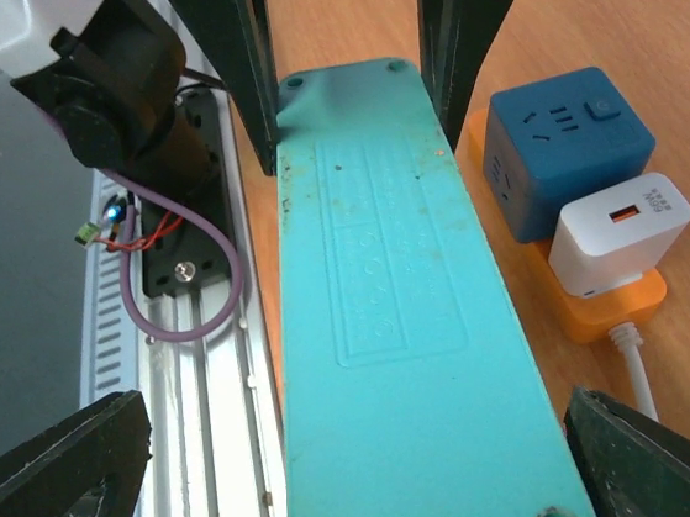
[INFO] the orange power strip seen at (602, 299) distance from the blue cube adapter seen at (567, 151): 80 millimetres.
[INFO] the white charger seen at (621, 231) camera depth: 206 millimetres.
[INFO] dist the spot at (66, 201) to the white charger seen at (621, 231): 427 millimetres.
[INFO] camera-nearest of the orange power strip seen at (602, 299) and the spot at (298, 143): The spot at (298, 143).
